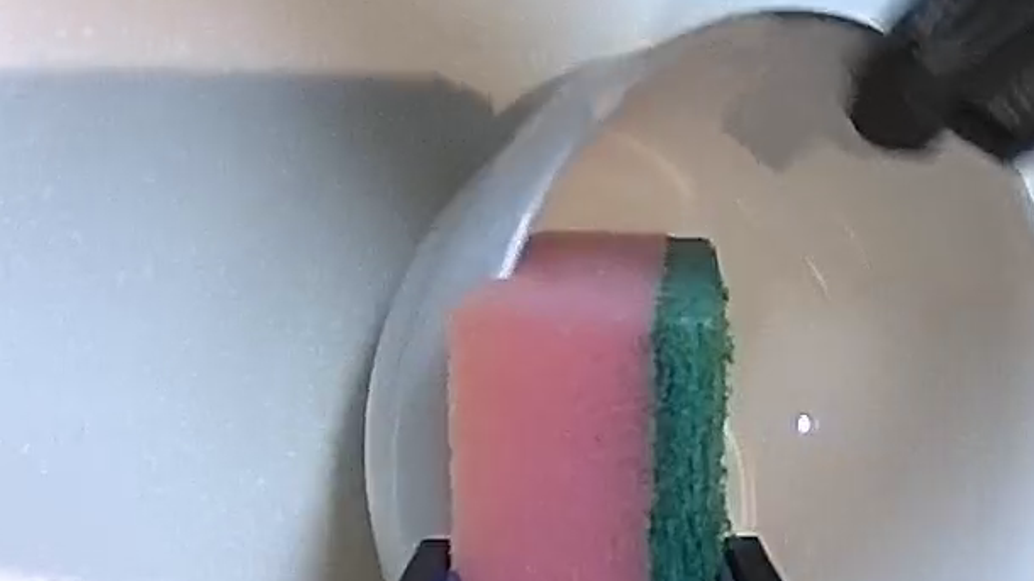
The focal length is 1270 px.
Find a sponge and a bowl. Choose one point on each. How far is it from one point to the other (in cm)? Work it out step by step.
Sponge: at (582, 366), depth ≈ 12.1 cm
Bowl: at (892, 290), depth ≈ 27.4 cm
Offset across the image ≈ 6.9 cm
Depth offset = 27.4 - 12.1 = 15.3 cm
Total distance = √(offset across the image² + depth offset²) = √(6.9² + 15.3²) = 16.8 cm
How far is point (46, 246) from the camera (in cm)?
22.2
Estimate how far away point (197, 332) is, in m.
0.240
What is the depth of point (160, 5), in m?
0.235
